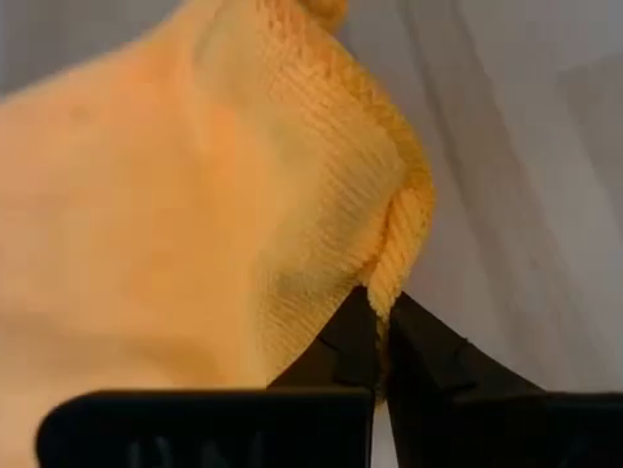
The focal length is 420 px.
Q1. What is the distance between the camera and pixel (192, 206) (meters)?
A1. 0.187 metres

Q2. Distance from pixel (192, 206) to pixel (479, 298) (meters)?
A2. 0.124 metres

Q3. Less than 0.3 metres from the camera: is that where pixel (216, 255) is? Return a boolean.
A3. True

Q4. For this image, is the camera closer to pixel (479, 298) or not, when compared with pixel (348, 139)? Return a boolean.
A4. False

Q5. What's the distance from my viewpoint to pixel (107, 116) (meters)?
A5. 0.214 metres

